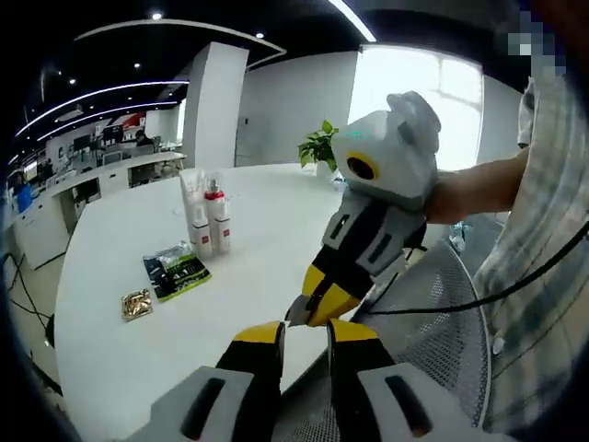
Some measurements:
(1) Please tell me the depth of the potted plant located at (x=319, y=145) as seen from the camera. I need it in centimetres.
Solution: Roughly 104.6 cm from the viewpoint.
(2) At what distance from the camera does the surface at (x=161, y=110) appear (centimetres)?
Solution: 372.8 cm or so.
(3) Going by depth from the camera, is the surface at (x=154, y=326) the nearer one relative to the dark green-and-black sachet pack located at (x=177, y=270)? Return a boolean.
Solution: true
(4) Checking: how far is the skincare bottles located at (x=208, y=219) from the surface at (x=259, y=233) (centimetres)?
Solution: About 16.5 cm apart.
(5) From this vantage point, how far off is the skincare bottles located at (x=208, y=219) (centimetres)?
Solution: That's 36.0 cm.
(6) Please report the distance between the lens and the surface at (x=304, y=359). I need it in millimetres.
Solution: Looks like 221 mm.
